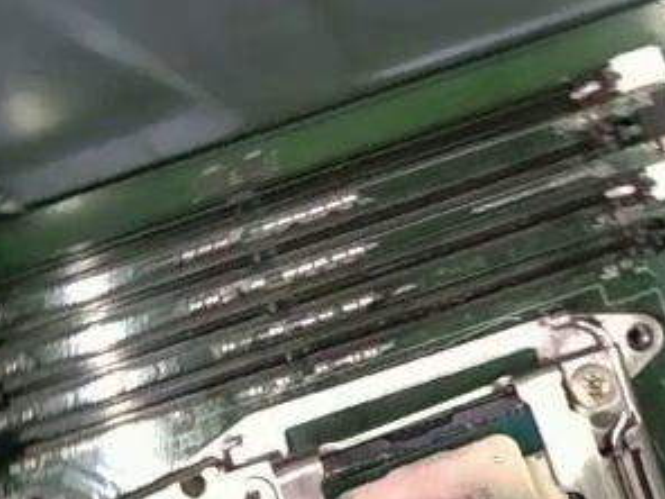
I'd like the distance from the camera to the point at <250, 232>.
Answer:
roughly 180 millimetres
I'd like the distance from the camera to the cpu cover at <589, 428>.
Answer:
roughly 171 millimetres
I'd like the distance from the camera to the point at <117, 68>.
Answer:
roughly 116 millimetres
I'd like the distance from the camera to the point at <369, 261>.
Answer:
roughly 177 millimetres
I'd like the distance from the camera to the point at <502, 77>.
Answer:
roughly 173 millimetres
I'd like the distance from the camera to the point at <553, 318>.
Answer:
roughly 173 millimetres
